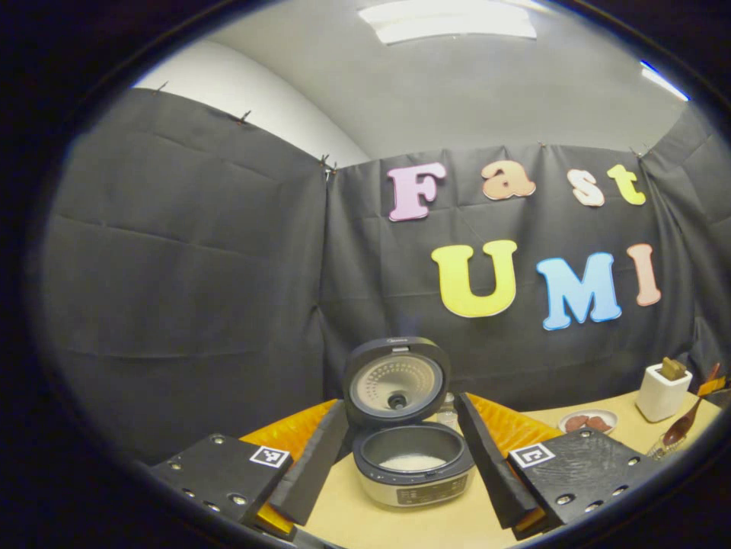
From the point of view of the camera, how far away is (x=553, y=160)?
32.87 inches

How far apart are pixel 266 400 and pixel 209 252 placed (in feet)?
2.122

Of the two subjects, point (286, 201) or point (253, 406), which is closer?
point (253, 406)

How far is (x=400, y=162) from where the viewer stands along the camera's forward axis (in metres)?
1.226

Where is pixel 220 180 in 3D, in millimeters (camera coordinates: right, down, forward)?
(-607, -425, 794)

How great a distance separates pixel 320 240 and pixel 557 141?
111.81 inches

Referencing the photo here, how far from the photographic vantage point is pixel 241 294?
82.5 cm

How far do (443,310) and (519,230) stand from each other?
500 millimetres

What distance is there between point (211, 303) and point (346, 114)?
2.729 meters

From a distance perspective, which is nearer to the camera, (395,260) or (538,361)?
(538,361)

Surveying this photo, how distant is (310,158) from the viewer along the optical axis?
51.52 inches

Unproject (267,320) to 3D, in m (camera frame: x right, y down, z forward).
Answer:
(-0.393, 0.202, 0.895)

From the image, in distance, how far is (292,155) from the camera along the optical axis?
3.866 ft

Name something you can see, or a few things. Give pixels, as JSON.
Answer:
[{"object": "rice cooker", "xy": [412, 465]}, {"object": "small plate", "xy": [588, 421]}, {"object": "tabletop", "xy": [403, 526]}, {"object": "white chopstick holder", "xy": [662, 393]}]

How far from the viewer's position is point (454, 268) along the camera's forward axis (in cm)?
92.0

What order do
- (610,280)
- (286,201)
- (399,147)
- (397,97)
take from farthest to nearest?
1. (399,147)
2. (397,97)
3. (286,201)
4. (610,280)

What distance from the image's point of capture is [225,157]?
2.657 feet

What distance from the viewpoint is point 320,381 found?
1.007 metres
